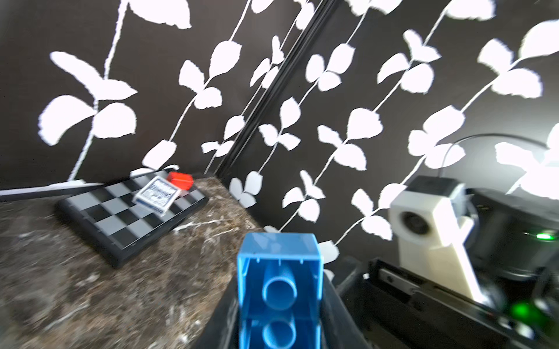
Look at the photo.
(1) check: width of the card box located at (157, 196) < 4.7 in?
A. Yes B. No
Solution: A. Yes
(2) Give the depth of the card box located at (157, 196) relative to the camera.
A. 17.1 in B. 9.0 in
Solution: A. 17.1 in
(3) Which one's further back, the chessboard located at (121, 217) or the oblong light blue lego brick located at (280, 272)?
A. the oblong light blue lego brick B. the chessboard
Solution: B. the chessboard
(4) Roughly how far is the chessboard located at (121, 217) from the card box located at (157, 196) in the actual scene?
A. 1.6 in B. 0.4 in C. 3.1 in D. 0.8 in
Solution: C. 3.1 in
